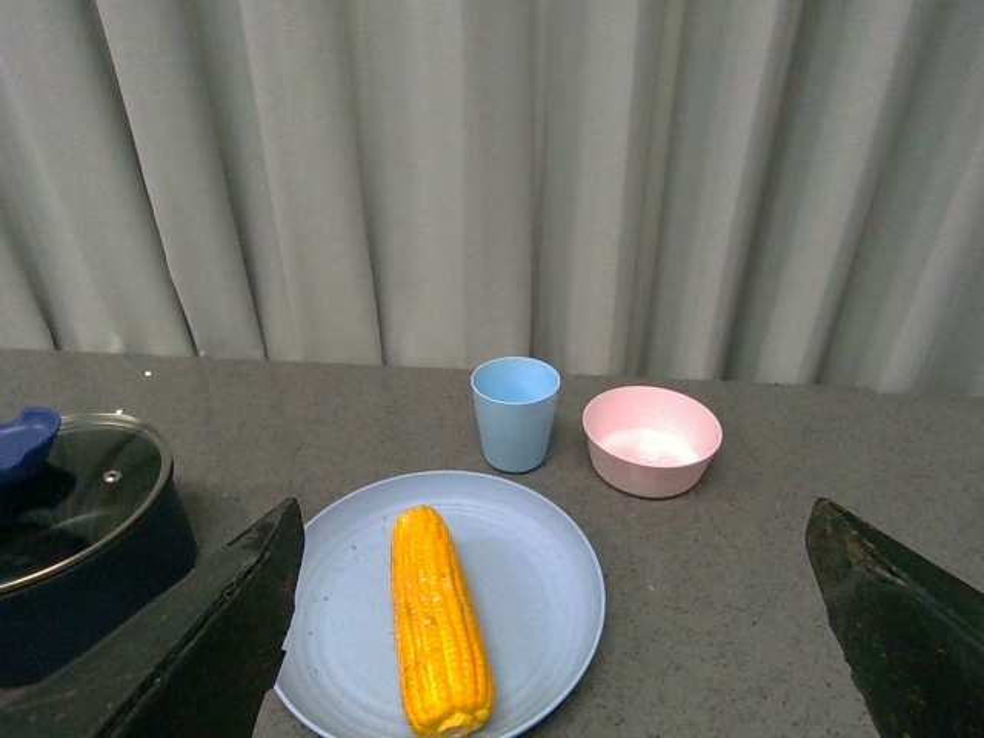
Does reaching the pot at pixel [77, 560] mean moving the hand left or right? left
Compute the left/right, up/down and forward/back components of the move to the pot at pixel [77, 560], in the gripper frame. left by 25.2 centimetres, down by 20.1 centimetres and forward by 17.6 centimetres
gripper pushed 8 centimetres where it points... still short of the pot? yes
